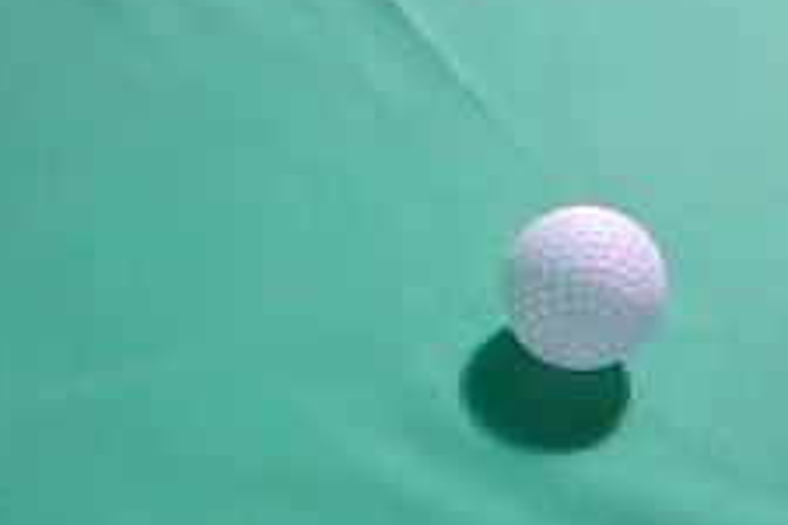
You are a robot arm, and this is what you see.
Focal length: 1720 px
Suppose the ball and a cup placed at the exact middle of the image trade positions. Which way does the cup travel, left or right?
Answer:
right
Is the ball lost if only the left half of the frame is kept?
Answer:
yes
